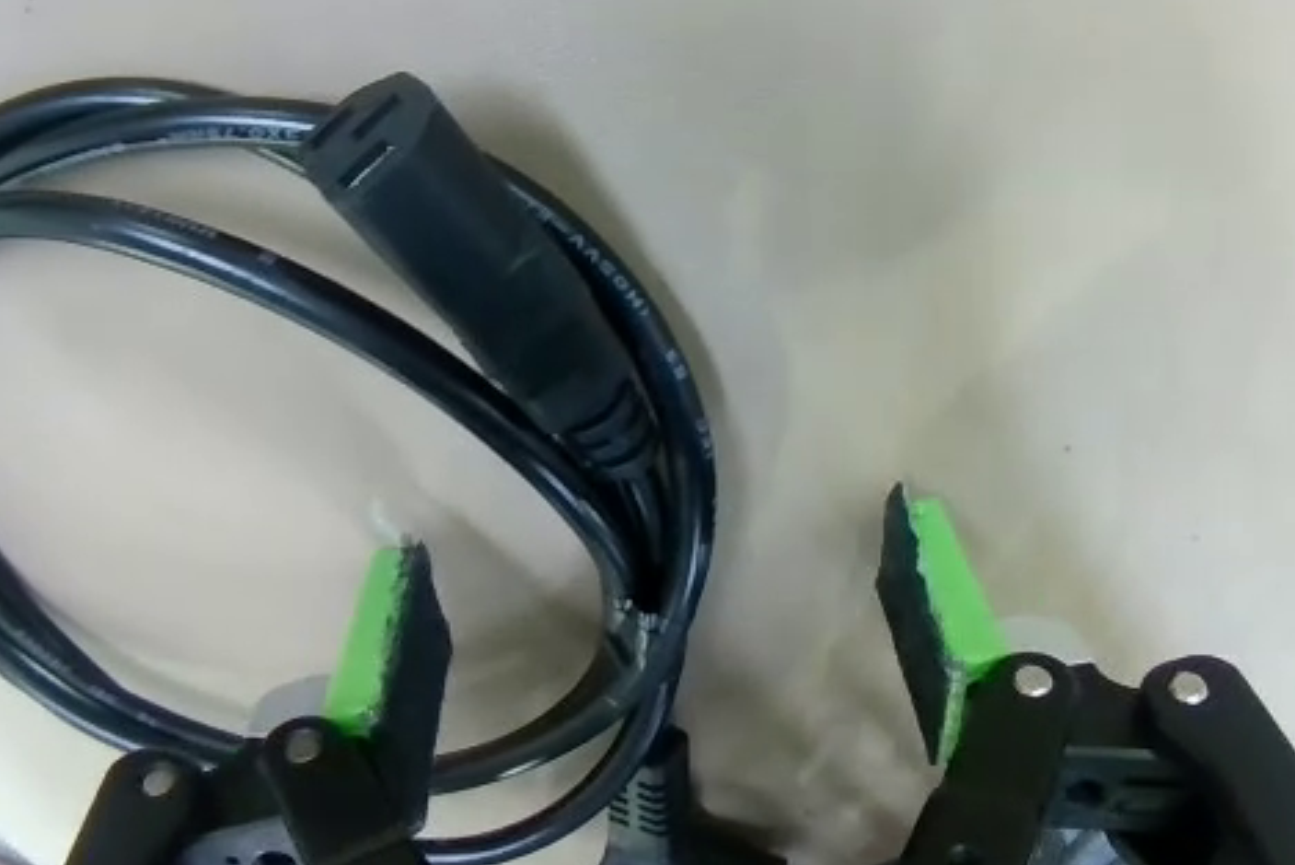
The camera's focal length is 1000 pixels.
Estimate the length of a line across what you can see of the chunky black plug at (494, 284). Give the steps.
Real size ≈ 1.4 cm
Edges: (450, 324), (548, 238)
Size in the image = sqrt((548 - 450)^2 + (324 - 238)^2) = 130 px
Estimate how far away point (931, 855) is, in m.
0.077
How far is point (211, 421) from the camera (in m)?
0.150
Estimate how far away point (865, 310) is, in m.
0.138
